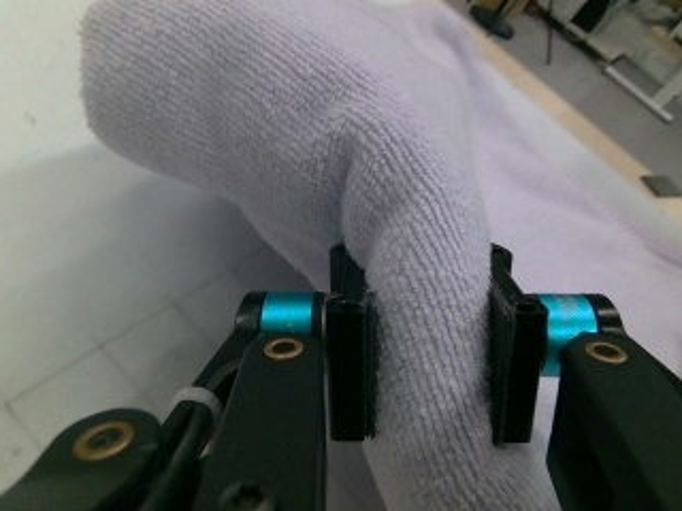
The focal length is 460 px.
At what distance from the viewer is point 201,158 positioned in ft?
0.380

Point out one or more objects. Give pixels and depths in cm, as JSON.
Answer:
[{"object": "lilac towel", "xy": [431, 213], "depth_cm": 8.3}]

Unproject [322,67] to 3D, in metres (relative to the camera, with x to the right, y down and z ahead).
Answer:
(-0.003, -0.036, 0.090)

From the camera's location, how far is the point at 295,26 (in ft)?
0.302

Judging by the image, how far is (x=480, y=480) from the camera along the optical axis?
0.075 metres

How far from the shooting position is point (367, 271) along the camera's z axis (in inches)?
3.43

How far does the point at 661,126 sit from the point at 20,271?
122.92 inches

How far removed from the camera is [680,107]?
113.85 inches

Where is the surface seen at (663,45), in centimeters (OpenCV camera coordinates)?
(244.8, -159.3, 332.2)

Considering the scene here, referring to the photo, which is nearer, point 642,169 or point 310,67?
point 310,67

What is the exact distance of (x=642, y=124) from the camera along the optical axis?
2368 mm

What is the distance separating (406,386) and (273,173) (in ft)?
0.173

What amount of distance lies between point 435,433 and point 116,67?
0.092 metres

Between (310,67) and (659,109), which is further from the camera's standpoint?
(659,109)

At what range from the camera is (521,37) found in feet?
7.859

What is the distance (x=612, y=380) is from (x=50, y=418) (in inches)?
4.13

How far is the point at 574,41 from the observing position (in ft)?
9.014

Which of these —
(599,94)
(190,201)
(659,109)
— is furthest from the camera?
(659,109)
